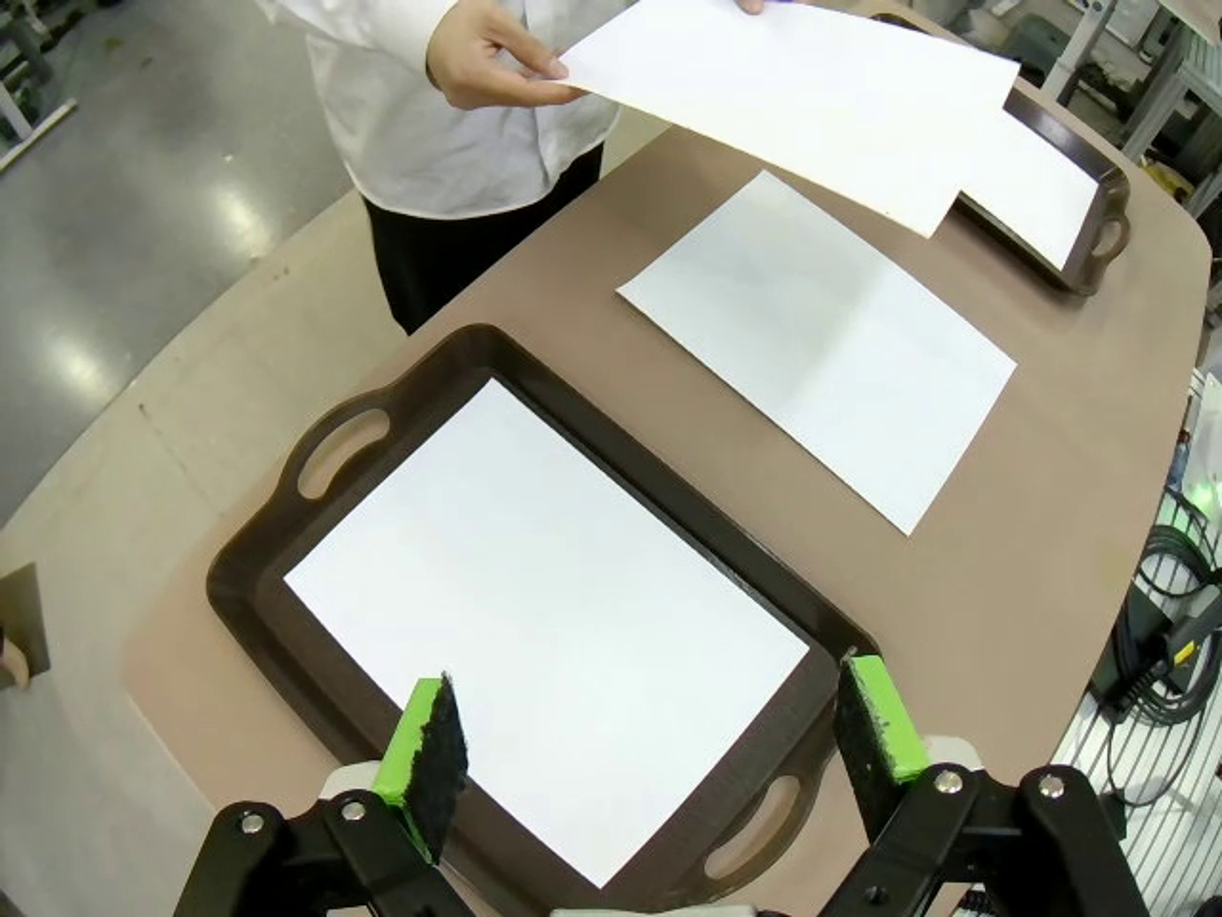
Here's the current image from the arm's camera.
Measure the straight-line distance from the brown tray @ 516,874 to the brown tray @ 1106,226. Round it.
85 centimeters
